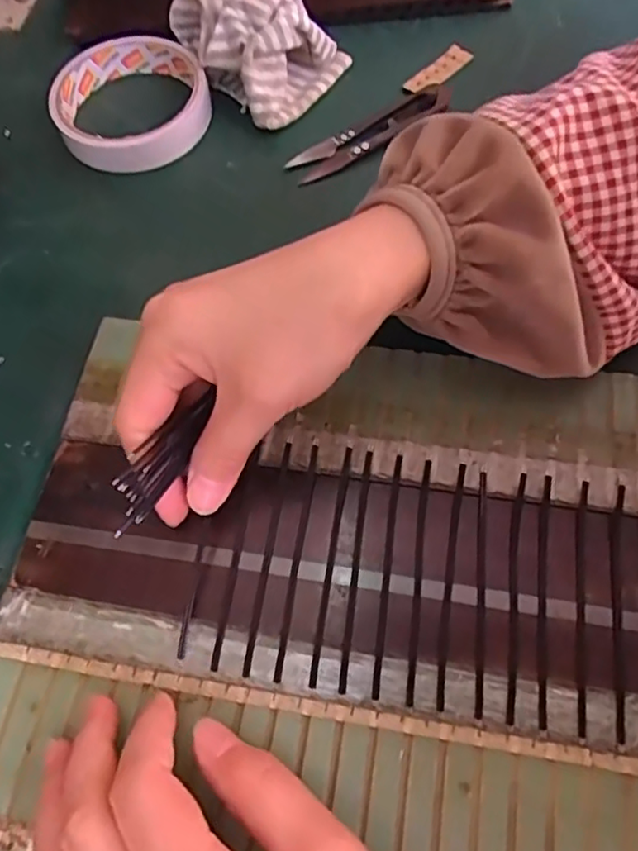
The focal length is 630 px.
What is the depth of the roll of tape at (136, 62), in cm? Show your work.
Edges: (47, 104), (211, 104)
Actual span ~ 9.5 cm
Span in pixels = 211 - 47 = 164 px
Distance = focal length * actual span / span in pixels = 630 * 9.5 / 164 = 36.5 cm
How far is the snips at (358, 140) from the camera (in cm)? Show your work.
Edges: (286, 170), (447, 87)
Actual span ~ 10.0 cm
Span in pixels = sqrt((447 - 286)**2 + (170 - 87)**2) = 181 px
Distance = focal length * actual span / span in pixels = 630 * 10.0 / 181 = 34.8 cm
